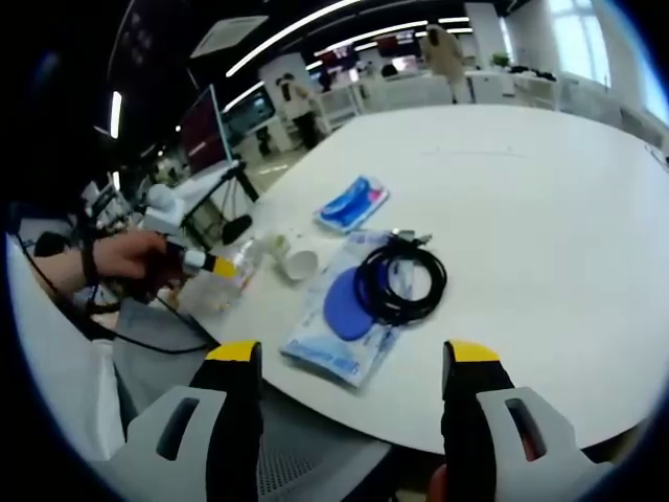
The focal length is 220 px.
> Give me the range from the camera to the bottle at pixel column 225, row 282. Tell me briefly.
Depth: 39.9cm.
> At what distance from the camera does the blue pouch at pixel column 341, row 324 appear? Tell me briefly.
About 24.3cm from the camera.
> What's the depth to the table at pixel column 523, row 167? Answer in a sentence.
Its depth is about 33.8cm.
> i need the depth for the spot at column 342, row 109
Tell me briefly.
Roughly 262.3cm.
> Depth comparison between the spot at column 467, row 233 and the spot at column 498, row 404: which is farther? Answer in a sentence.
I think the spot at column 467, row 233.
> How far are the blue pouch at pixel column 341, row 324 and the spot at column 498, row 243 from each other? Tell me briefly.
Roughly 23.4cm.
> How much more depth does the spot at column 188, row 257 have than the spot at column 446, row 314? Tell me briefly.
Something like 5.1cm.
